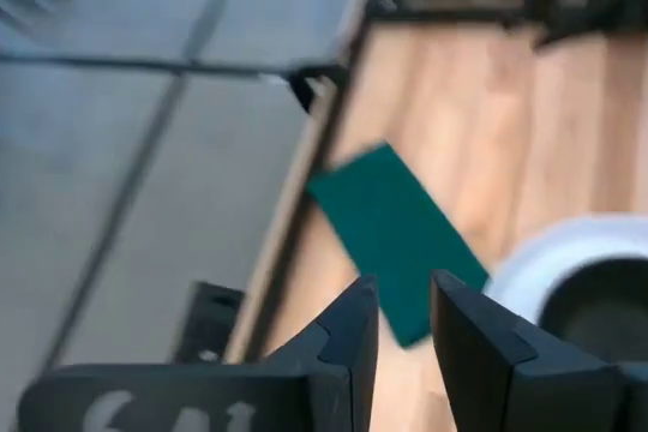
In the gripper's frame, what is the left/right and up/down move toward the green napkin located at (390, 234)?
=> Right 0.019 m and down 0.114 m.
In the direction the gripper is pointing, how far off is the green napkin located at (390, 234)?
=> 0.322 m.
